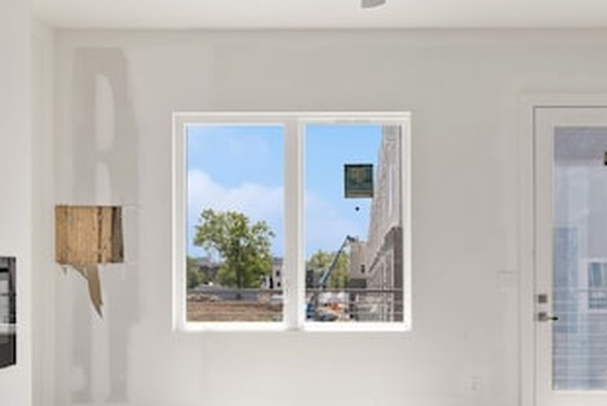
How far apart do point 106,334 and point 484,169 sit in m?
2.77

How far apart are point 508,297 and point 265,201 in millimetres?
1795

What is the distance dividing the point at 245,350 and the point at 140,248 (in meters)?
0.99

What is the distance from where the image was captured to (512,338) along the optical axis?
4358 mm

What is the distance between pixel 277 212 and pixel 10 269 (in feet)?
6.25

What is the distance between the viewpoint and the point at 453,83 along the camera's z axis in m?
4.60

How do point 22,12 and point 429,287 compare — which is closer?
point 22,12

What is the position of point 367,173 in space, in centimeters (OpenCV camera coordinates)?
(46, -20, 474)

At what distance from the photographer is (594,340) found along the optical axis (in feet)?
14.2

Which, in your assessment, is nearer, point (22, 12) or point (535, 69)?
point (22, 12)

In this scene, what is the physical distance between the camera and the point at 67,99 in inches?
191

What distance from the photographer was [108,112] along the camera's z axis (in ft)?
15.8

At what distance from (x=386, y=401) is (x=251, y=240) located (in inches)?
56.8

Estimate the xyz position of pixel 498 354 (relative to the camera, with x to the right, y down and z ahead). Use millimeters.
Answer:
(1315, 1015, 4362)

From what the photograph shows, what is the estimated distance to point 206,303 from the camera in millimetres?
4753

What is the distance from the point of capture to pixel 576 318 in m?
4.36

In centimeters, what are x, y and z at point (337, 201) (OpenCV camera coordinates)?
(25, 0, 474)

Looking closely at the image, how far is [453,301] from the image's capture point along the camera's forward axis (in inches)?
175

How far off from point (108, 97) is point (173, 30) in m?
0.62

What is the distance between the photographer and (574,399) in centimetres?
429
